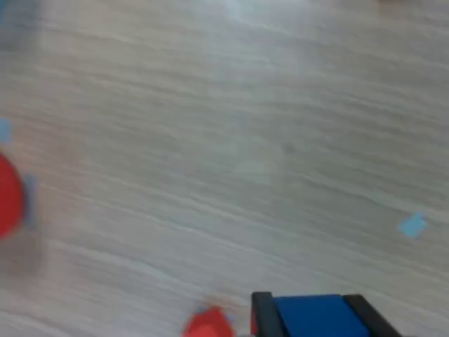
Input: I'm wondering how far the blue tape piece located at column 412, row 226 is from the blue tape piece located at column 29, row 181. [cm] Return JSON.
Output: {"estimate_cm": 27.1}
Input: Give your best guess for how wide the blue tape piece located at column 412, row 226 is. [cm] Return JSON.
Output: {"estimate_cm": 1.5}
